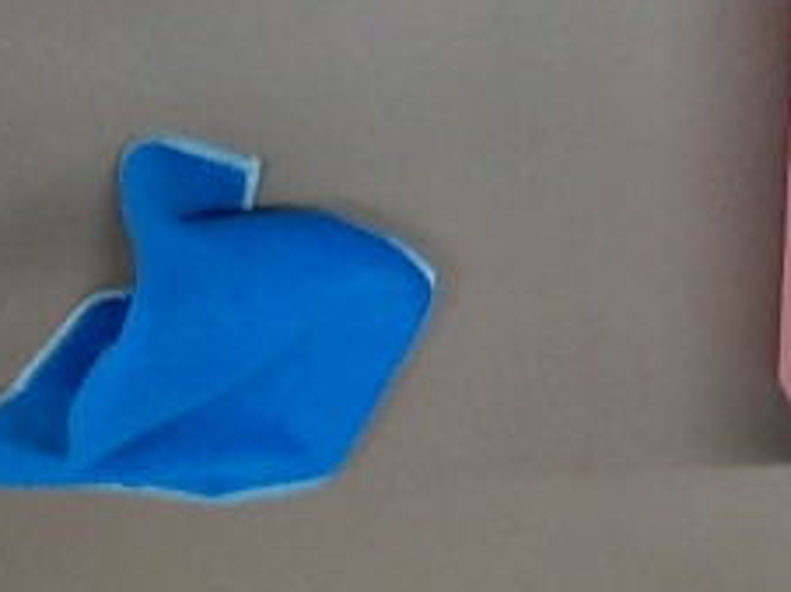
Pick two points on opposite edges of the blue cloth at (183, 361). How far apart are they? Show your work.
True size ≈ 14.0 cm
Edges: (85, 304), (345, 456)
Size in the image = √((345 - 85)² + (456 - 304)²) = 301 px
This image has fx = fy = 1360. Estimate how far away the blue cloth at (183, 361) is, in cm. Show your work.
Distance = focal length · true size / size in the image = 1360 · 14.0 / 301 = 63.3 cm
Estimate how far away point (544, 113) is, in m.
0.59
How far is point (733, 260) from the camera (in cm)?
60.4
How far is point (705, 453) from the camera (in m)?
0.63
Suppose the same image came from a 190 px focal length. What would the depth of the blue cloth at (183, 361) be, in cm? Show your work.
Distance = focal length · true size / size in the image = 190 · 14.0 / 301 = 8.8 cm
